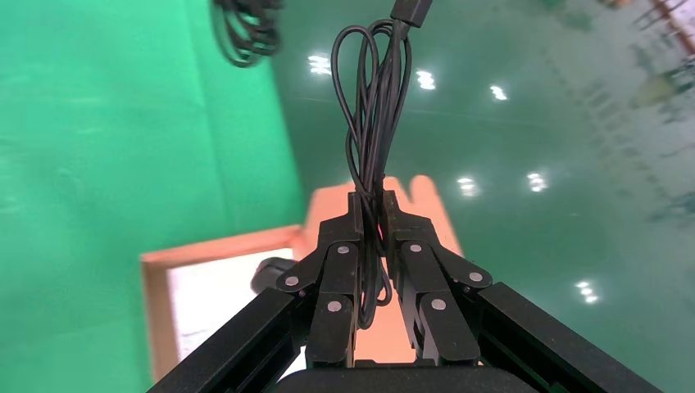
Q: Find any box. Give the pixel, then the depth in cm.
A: (x=214, y=246), 40.6 cm
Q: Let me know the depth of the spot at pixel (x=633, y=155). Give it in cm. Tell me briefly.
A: Roughly 89.4 cm from the viewpoint.
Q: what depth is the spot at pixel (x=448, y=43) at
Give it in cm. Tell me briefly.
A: 81.6 cm, roughly.
